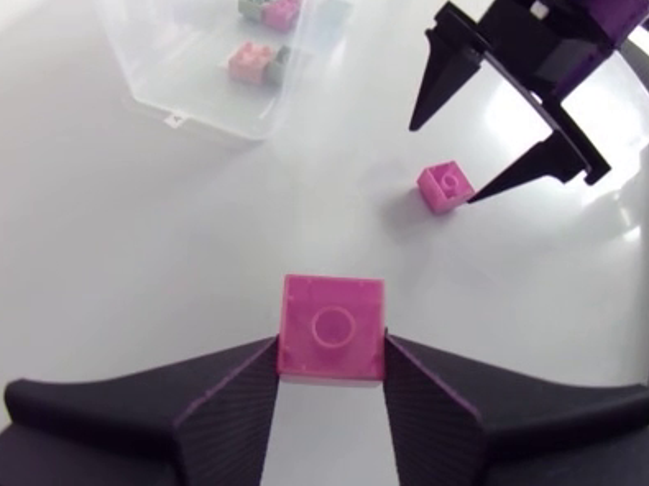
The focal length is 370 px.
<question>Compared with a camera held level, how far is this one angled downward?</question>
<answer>62°</answer>
